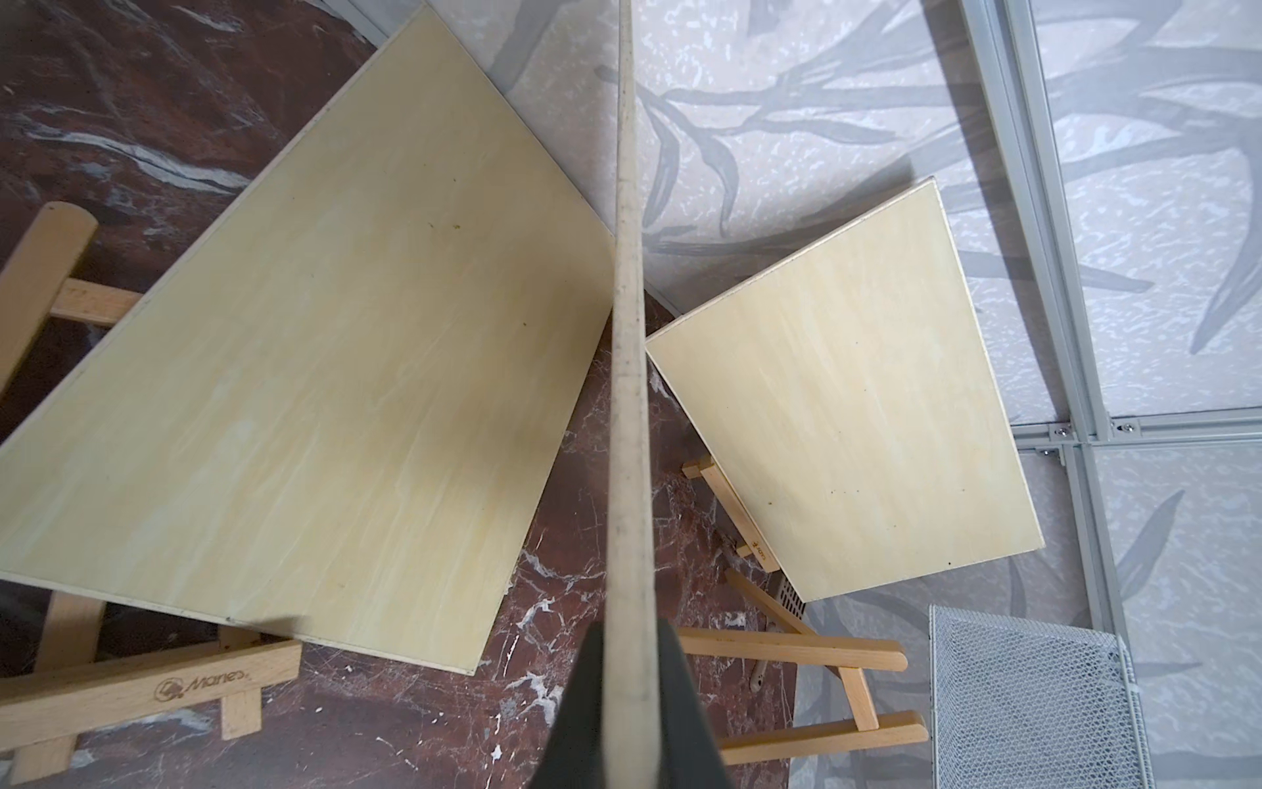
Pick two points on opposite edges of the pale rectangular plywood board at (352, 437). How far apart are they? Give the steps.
Actual span ≈ 44.3 cm
Opposite edges: (184, 613), (582, 198)
Span in pixels = √((582 - 184)² + (613 - 198)²) = 575 px
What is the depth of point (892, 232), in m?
0.40
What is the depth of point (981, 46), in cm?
28.4
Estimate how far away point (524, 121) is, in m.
0.46
